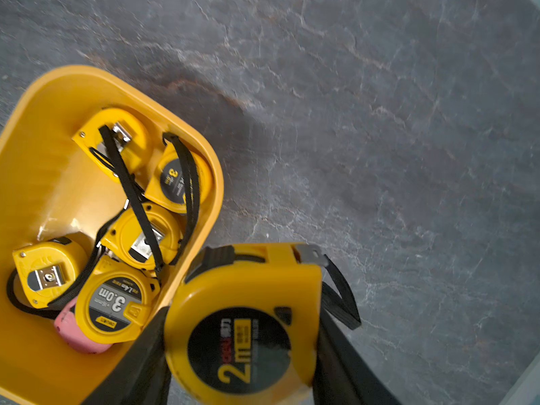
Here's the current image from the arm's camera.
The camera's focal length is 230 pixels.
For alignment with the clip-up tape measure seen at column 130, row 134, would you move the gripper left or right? left
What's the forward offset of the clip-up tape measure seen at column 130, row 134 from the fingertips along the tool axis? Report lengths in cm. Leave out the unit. 15.1
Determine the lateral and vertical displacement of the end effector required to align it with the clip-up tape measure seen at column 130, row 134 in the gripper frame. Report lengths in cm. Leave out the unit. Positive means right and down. -10.4, -4.2
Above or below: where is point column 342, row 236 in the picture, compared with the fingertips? above
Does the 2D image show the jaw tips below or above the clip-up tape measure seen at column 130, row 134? below
